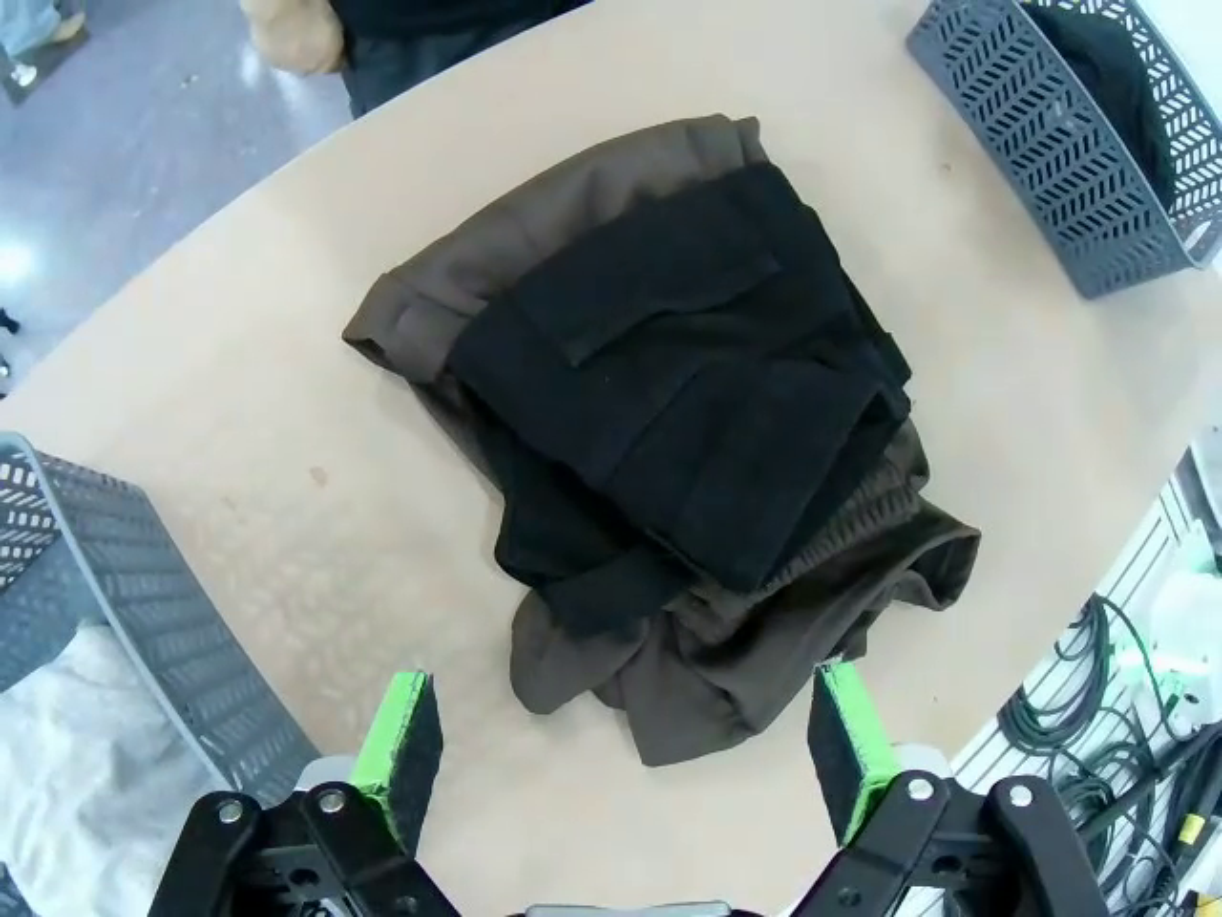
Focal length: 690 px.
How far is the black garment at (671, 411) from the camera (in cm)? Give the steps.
Physical size ≈ 16.7 cm
Edge pixels: (571, 247), (771, 573)
Apparent size = sqrt((771 - 571)^2 + (573 - 247)^2) = 382 px
Depth = focal length * physical size / apparent size = 690 * 16.7 / 382 = 30.2 cm
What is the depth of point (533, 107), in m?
0.42
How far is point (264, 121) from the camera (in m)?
1.26
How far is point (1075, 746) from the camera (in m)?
0.59
